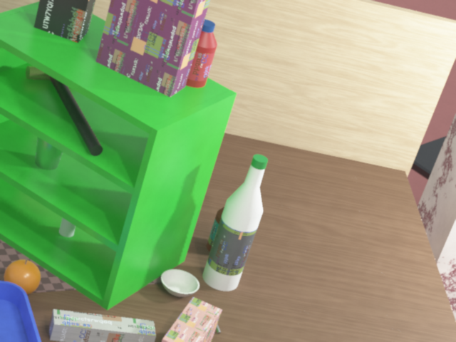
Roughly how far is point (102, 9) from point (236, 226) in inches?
29.44

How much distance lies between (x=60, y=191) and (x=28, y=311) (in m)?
0.280

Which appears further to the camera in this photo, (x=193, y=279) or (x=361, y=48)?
(x=361, y=48)

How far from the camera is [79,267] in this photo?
253.0 cm

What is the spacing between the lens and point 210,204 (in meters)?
2.894

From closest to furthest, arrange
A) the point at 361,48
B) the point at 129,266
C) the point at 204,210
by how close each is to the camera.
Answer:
the point at 129,266 → the point at 204,210 → the point at 361,48

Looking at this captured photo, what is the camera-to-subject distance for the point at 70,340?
2348mm

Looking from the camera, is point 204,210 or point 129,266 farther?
point 204,210

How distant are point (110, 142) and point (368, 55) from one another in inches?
35.55

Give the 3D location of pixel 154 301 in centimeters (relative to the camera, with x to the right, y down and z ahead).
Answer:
(-14.6, 25.7, 252.8)

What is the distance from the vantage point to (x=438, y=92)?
317.9 cm

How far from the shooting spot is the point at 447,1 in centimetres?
672.2

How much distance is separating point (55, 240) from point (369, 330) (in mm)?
671

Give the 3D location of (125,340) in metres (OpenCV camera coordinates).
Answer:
(-0.191, 0.315, 2.368)

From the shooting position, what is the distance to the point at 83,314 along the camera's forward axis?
2.367 meters

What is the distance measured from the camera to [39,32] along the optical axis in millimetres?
2467

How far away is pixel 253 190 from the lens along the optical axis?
252.4cm

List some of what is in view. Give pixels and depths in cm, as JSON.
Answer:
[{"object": "bowl", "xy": [179, 283], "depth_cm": 259.3}, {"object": "hammer", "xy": [70, 109], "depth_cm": 247.6}]
